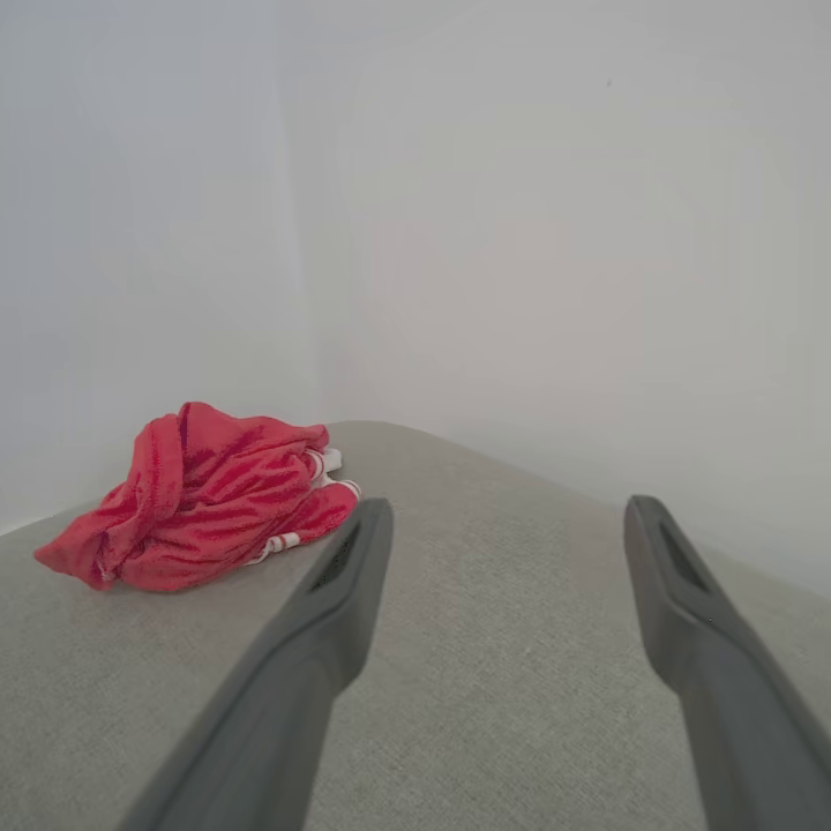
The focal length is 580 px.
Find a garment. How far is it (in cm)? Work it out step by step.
Position in the image: (202, 498)
Edges: (157, 419), (217, 577)
Size in pixels = √((217 - 157)² + (577 - 419)²) = 169 px
Physical size ≈ 11.0 cm
Depth = focal length · physical size / size in pixels = 580 · 11.0 / 169 = 37.8 cm
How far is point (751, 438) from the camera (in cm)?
52.8
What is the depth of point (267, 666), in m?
0.074
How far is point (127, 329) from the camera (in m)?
0.834
